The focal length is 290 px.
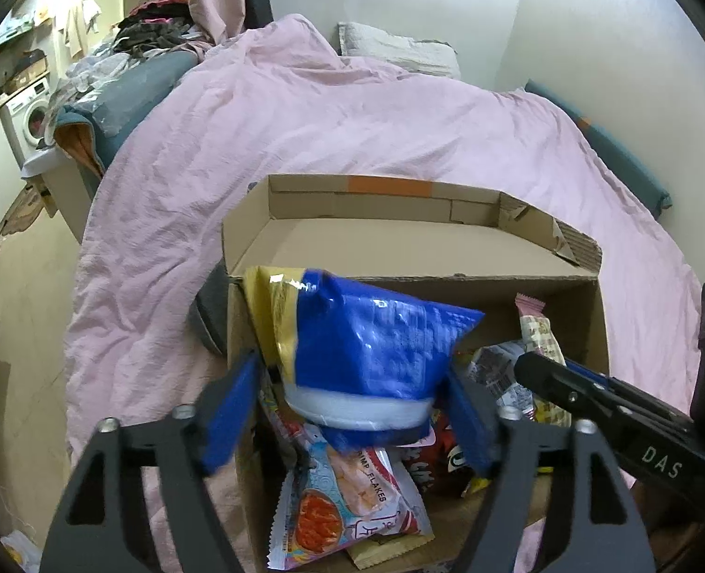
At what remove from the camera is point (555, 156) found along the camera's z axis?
25.23 inches

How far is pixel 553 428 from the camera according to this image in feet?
0.207

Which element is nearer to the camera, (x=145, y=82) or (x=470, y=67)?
(x=145, y=82)

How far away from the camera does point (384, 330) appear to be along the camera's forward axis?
3.78 inches

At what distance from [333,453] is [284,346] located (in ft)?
0.275

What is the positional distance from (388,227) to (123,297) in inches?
11.59

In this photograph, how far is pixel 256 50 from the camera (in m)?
0.504

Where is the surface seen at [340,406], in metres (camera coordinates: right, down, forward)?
(-0.004, 0.040, 0.090)

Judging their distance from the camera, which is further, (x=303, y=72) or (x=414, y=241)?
(x=303, y=72)

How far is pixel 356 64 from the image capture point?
28.28 inches

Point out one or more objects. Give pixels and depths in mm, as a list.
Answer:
- cardboard box (437,255): 190 mm
- pink bedcover (298,142): 436 mm
- blue snack bag (367,344): 94 mm

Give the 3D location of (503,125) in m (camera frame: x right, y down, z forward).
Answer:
(0.466, -0.487, 0.694)

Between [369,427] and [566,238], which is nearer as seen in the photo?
[369,427]

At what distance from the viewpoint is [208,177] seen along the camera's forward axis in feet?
1.110

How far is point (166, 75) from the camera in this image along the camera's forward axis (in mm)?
329

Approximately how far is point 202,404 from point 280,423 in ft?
0.292

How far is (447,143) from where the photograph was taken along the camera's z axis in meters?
0.525

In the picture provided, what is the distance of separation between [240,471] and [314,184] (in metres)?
0.264
